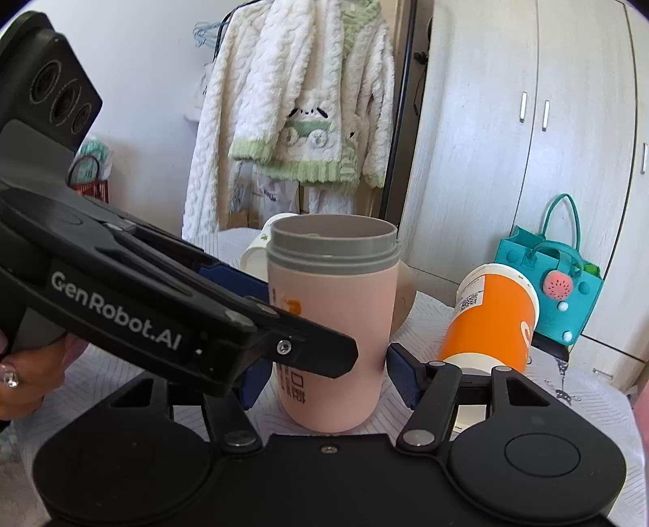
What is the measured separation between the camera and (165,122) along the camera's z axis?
1079 millimetres

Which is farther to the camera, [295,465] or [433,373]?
[433,373]

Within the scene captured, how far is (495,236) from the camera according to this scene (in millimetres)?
781

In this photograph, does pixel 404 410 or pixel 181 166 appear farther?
pixel 181 166

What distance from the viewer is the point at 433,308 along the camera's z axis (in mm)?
321

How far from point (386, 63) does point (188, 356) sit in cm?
97.6

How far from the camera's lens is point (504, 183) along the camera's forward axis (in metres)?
0.723

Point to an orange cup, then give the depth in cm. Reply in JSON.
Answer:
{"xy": [491, 316], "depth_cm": 18.5}

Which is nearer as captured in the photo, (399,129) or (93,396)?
(93,396)

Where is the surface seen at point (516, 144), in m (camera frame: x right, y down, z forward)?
(0.534, -0.391, 0.667)

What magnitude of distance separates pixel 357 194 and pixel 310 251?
3.135 feet

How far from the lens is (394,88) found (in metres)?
0.774

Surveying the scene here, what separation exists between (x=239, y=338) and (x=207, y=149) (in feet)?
2.941

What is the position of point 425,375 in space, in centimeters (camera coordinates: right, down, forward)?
(3.4, 3.2, 9.8)

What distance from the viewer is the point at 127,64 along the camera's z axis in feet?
2.634

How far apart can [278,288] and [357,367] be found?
45 mm

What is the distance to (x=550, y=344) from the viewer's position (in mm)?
593

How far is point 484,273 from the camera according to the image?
0.779 feet
